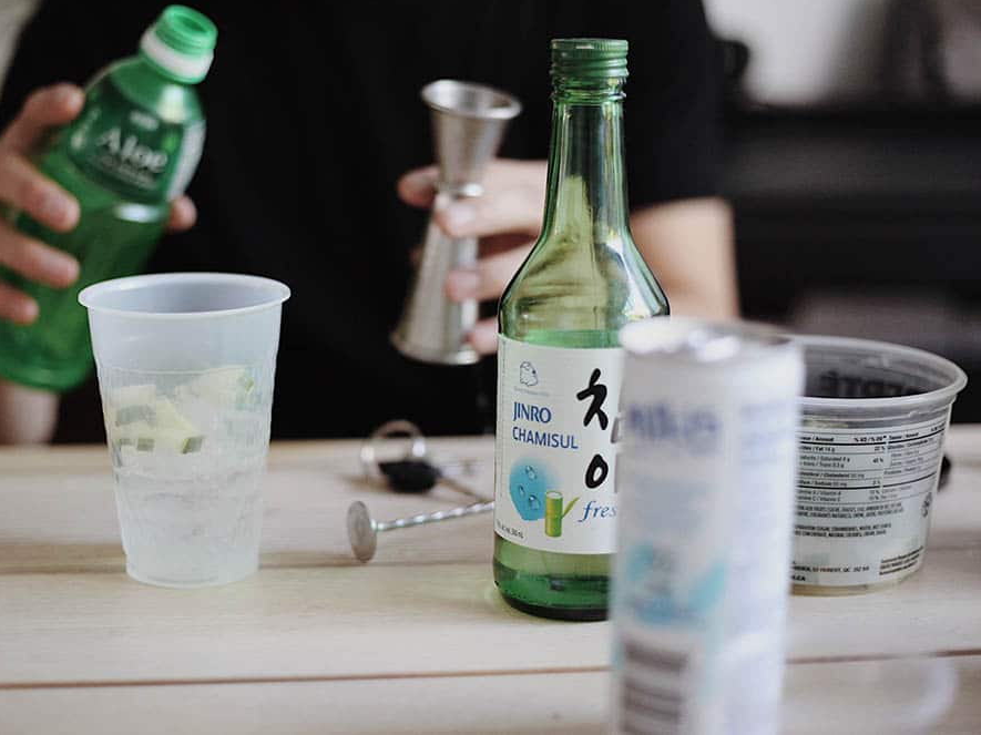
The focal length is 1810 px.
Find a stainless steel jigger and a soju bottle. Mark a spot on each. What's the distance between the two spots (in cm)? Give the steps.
Stainless steel jigger: at (442, 253), depth ≈ 86.8 cm
Soju bottle: at (569, 349), depth ≈ 64.4 cm
Gap across the image ≈ 6.4 cm
Depth gap = 86.8 - 64.4 = 22.4 cm
Distance = sqrt(gap across the image^2 + depth gap^2) = sqrt(6.4^2 + 22.4^2) = 23.3 cm
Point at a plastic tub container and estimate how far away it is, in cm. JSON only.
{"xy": [868, 462], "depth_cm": 69.3}
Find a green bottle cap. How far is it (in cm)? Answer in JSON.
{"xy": [589, 59], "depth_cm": 64.4}
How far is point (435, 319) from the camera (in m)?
0.88
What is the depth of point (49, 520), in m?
0.80
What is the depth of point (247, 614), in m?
0.69
